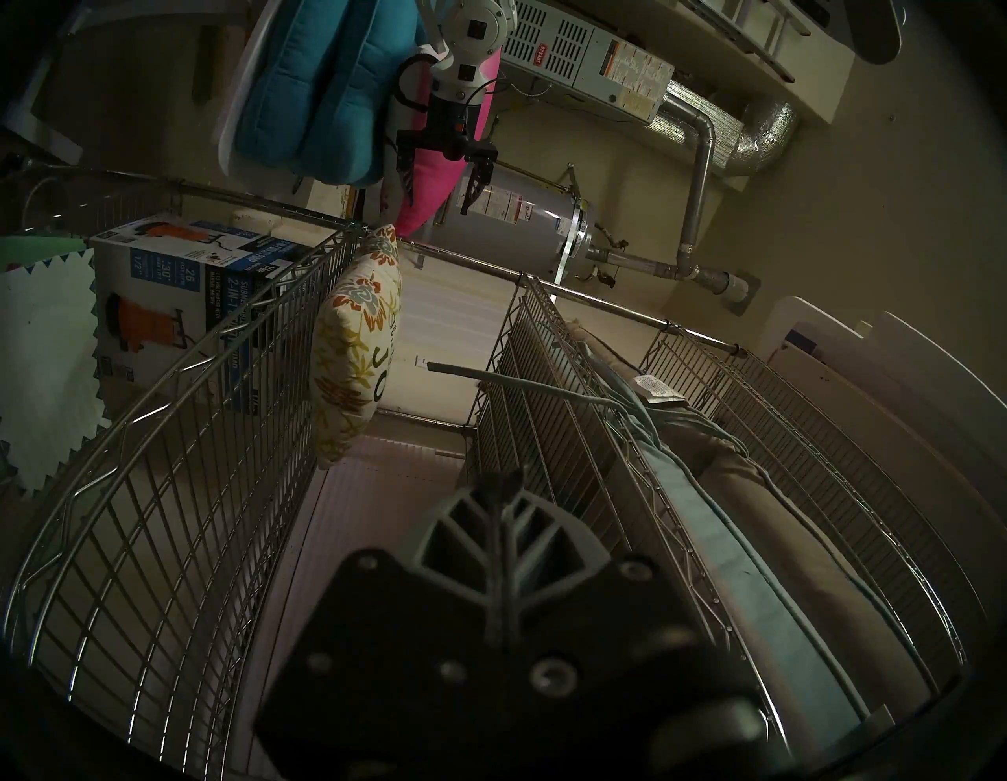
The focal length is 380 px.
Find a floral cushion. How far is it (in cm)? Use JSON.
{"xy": [358, 318], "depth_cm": 47.8}
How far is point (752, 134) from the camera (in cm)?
213.1
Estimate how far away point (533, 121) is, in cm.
241.3
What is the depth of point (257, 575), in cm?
60.6
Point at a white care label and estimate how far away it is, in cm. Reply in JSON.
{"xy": [648, 386], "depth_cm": 51.8}
